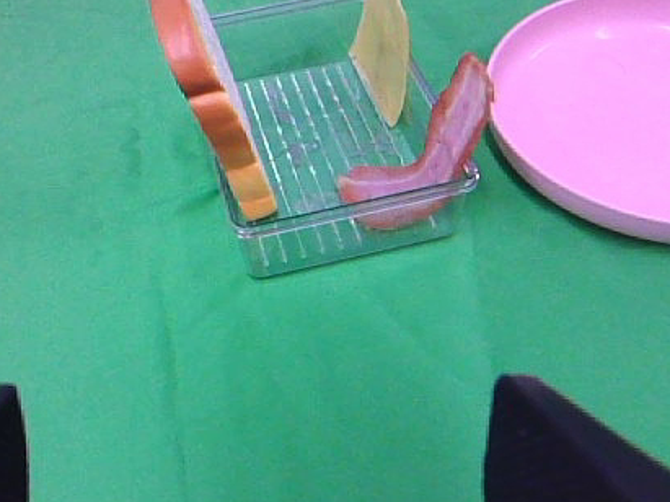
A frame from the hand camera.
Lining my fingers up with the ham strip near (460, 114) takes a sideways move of 11.4 cm to the right.
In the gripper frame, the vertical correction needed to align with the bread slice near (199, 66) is 0.7 cm up.
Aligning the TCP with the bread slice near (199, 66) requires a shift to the left.
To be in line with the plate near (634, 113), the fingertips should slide 23.6 cm to the right.
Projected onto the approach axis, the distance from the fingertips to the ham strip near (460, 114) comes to 31.3 cm.
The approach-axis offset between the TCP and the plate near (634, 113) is 37.6 cm.
